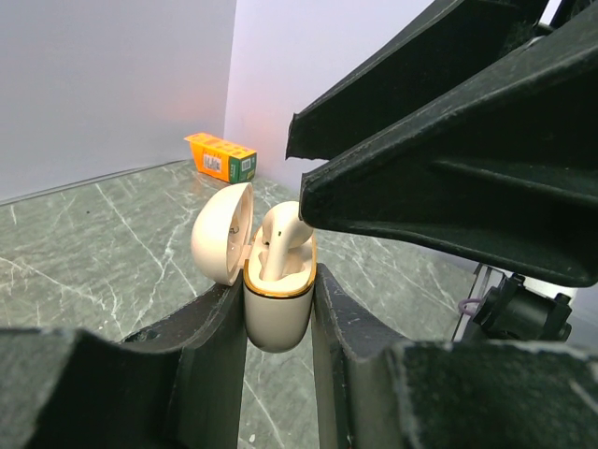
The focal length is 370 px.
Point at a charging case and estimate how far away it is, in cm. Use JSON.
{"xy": [277, 304], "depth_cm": 10.5}
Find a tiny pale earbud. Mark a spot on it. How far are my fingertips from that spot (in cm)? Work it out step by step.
Where the fingertips would meet: at (283, 270), depth ~ 14.9 cm
Tiny pale earbud: at (285, 229), depth ~ 11.2 cm
Forward = object depth - fingertip depth = 11.2 - 14.9 = -3.7 cm
Right of the fingertips ~ 0.2 cm
Down from the fingertips ~ -1.7 cm
Total distance = sqrt(forward**2 + right**2 + down**2) = sqrt((-3.7)**2 + 0.2**2 + (-1.7)**2) = 4.1 cm
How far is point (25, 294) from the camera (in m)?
0.462
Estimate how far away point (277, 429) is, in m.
0.372
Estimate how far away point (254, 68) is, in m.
0.875
